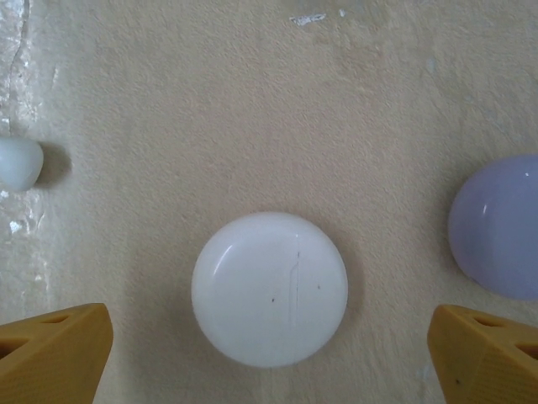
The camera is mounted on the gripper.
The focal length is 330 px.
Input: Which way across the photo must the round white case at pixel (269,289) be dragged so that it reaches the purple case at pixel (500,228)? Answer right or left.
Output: right
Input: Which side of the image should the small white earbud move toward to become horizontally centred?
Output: right
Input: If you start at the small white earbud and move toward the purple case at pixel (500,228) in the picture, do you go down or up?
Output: down
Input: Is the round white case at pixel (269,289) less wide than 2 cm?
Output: no
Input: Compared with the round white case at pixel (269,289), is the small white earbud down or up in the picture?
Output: up
